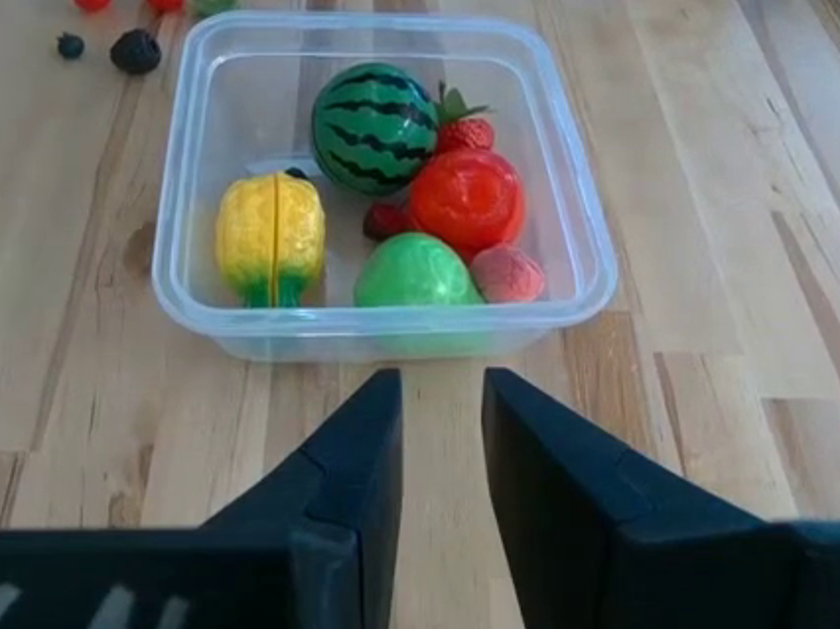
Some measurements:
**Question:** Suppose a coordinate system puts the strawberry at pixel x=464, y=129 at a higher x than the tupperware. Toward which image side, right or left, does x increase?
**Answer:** Right.

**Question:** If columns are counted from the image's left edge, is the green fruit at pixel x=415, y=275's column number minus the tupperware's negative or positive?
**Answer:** Positive.

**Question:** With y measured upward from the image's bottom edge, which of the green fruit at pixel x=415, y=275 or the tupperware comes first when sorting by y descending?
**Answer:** The tupperware.

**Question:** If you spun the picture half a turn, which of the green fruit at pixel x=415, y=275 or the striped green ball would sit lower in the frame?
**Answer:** The striped green ball.

